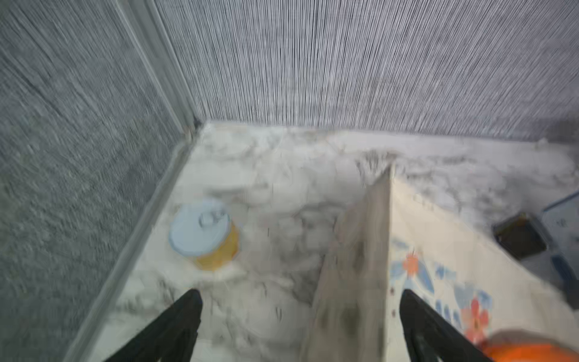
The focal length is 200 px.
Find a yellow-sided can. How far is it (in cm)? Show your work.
Position in the image: (204, 235)
Opposite edges: (183, 204), (222, 265)
Apparent size = √((222 − 183)² + (265 − 204)²) = 72 px
Actual size ≈ 8.9 cm
Distance = focal length × actual size / apparent size = 200 × 8.9 / 72 = 24.7 cm
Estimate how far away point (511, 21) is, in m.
0.32
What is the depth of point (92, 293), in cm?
29.0
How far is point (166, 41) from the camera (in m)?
0.35
